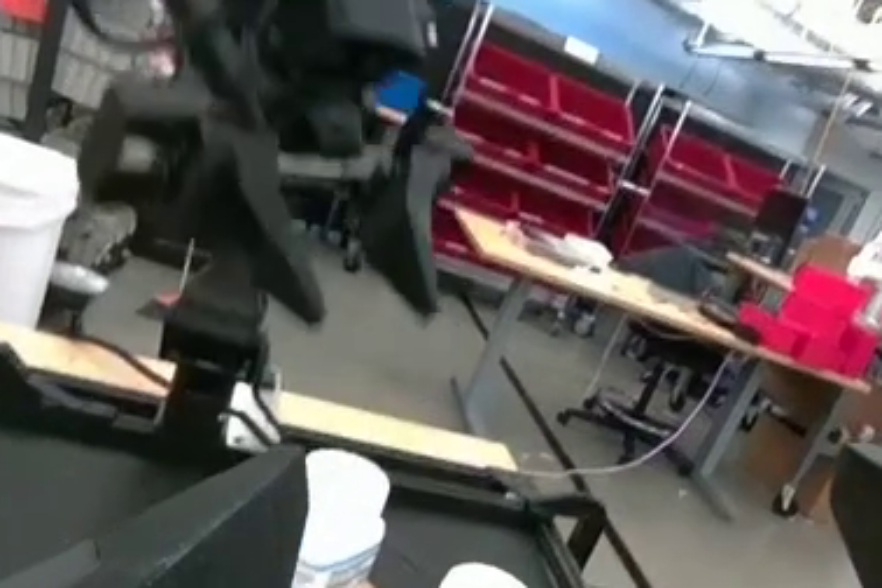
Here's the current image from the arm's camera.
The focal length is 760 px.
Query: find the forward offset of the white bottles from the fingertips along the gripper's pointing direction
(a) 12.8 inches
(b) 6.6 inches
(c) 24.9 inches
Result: b
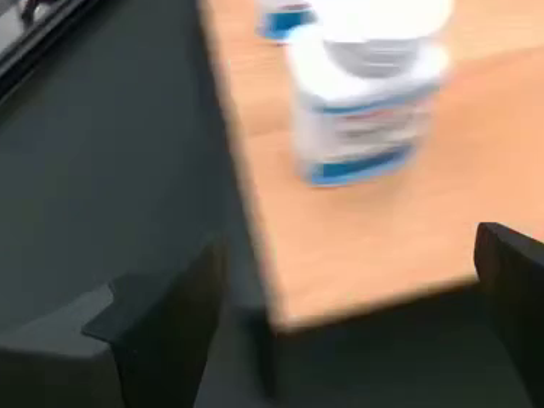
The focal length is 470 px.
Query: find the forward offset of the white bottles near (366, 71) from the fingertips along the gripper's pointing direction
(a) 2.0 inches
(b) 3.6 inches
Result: a
